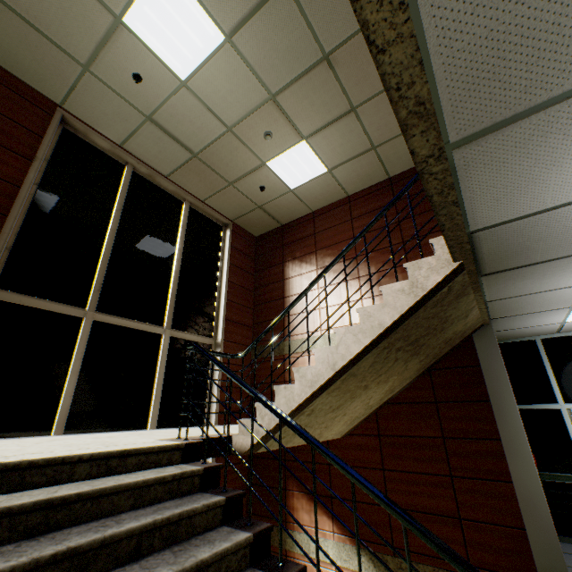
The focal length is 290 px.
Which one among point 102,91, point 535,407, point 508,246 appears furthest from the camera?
point 535,407

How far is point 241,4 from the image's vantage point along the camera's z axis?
12.0 feet

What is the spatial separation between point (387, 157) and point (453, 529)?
20.9 ft

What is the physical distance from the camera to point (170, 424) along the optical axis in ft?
17.2

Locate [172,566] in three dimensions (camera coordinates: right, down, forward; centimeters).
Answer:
(-63, 156, 159)

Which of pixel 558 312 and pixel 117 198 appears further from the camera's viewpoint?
pixel 117 198

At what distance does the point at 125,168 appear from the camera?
578cm

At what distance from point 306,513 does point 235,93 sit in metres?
7.43

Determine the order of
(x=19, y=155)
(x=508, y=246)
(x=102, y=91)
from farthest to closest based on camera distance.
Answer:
(x=102, y=91) > (x=19, y=155) > (x=508, y=246)

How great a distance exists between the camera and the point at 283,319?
22.9 ft

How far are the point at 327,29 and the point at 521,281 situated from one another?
410cm

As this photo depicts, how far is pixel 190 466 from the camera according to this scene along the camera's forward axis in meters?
2.50

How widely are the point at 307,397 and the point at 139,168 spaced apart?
570 cm

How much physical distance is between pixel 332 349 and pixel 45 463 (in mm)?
2392

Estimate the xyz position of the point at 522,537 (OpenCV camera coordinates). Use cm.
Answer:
(298, 317, 360)

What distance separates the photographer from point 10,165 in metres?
4.09

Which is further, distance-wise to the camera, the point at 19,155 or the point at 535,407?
the point at 535,407

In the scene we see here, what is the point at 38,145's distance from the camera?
4449mm

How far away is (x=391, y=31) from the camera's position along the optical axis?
98 centimetres

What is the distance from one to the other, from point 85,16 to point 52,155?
82.2 inches

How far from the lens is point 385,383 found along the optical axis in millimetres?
4109

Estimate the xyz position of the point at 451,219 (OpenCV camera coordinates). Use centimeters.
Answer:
(114, -46, 197)

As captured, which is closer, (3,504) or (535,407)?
(3,504)
